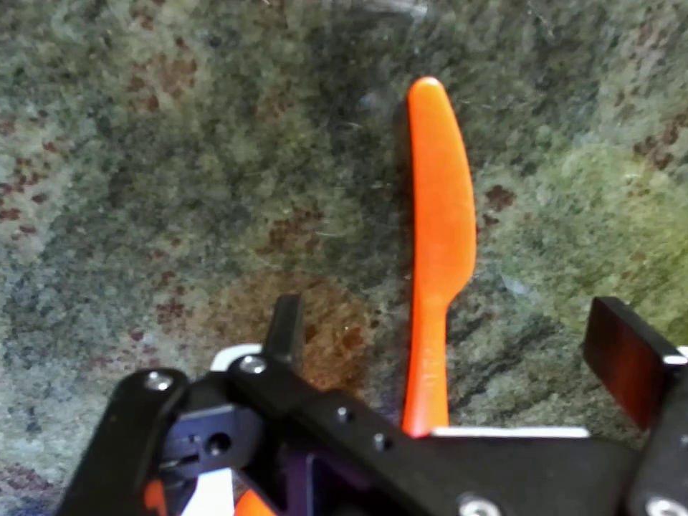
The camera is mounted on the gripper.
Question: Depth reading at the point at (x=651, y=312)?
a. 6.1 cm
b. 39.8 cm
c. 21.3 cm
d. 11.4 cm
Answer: c

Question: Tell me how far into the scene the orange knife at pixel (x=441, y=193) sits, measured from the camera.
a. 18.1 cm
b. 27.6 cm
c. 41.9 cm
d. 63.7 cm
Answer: a

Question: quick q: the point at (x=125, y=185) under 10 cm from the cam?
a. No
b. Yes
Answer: a

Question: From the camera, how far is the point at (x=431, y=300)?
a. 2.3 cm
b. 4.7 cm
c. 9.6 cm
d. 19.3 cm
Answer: d

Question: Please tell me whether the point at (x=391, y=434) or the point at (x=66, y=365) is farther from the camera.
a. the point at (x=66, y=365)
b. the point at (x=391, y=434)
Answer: a

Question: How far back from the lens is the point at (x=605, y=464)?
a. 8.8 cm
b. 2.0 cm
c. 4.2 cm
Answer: a

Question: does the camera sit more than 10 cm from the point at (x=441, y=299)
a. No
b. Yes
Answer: b

